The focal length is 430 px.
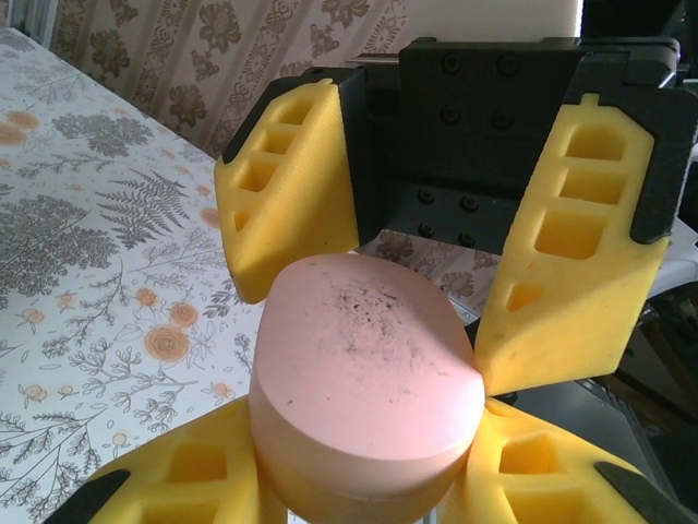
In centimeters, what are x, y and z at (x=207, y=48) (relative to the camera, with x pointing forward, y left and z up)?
(64.9, 22.3, 32.9)

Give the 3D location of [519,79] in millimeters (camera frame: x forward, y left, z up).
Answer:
(114, -45, 50)

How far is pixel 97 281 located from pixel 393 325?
0.41m

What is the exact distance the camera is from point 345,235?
0.475 feet

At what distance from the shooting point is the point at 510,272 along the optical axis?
0.08 m

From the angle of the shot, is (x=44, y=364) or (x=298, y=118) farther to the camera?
(x=44, y=364)

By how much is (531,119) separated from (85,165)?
0.53 metres

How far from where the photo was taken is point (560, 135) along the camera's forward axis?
0.294 ft

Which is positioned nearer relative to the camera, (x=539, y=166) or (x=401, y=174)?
(x=539, y=166)

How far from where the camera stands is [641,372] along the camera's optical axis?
125.0cm

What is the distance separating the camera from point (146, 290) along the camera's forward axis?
421 mm

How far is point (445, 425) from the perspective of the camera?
6.2 centimetres

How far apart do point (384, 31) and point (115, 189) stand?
41.7cm

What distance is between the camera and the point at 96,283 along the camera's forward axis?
0.40 metres

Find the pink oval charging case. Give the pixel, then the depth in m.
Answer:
[365,371], 0.064 m

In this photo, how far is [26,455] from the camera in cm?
27.7

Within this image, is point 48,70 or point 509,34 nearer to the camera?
point 509,34

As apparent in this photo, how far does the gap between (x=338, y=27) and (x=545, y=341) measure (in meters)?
0.64
